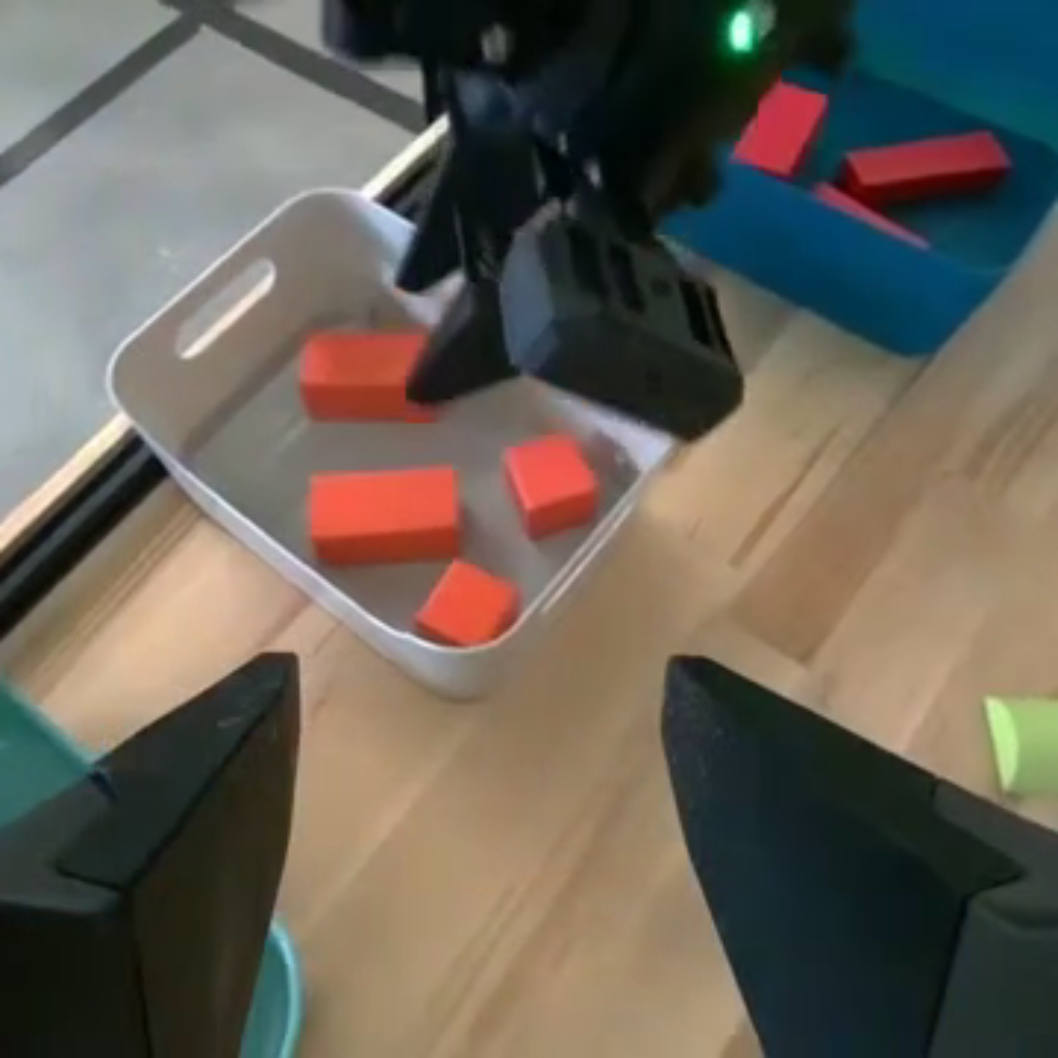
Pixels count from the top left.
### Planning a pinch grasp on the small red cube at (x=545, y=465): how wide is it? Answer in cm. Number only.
3.2

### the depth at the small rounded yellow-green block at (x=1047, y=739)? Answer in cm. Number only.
33.9

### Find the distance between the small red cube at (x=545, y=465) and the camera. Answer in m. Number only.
0.391

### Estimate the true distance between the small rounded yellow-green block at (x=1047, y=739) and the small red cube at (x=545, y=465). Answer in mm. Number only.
208

